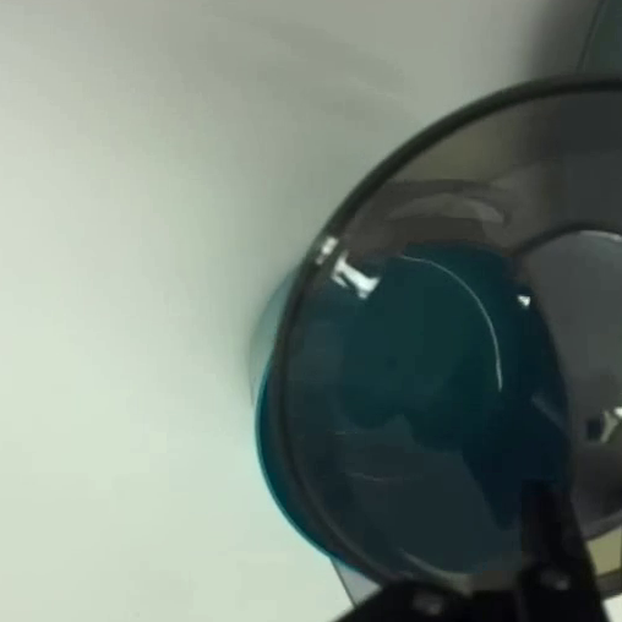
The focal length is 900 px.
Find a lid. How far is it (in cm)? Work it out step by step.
Location: (475, 333)
Edges: (497, 96), (586, 533)
Size in the image = √((586 - 497)² + (533 - 96)²) = 446 px
Physical size ≈ 8.5 cm
Depth = focal length · physical size / size in the image = 900 · 8.5 / 446 = 17.2 cm
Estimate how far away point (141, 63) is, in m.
0.31
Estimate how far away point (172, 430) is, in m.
0.35
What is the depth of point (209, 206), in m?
0.33
